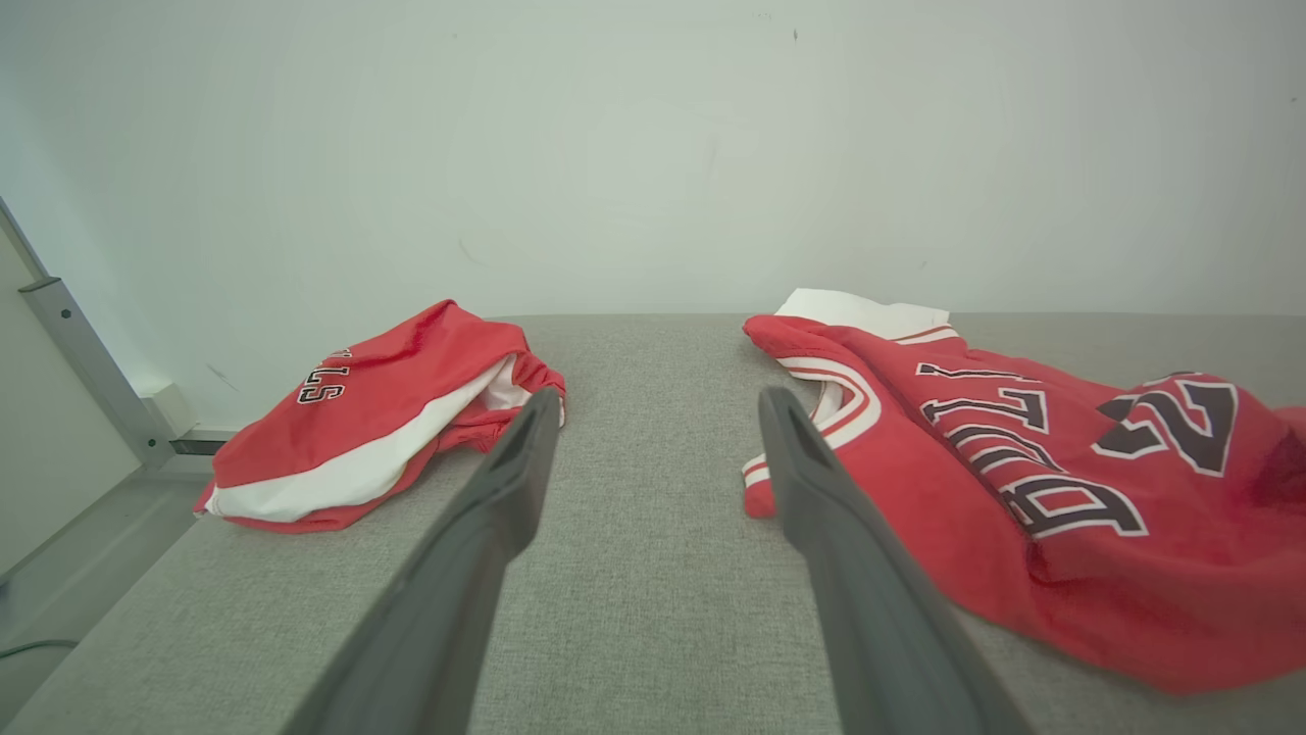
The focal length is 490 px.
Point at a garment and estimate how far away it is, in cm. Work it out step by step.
Location: (414, 394)
Edge pixels: (206, 511), (525, 341)
Span in pixels = sqrt((525 - 206)^2 + (511 - 341)^2) = 361 px
Physical span: about 20.5 cm
Depth = focal length * physical span / span in pixels = 490 * 20.5 / 361 = 27.8 cm
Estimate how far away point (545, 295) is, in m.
0.671
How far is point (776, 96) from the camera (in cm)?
53.7
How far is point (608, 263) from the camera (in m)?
0.644
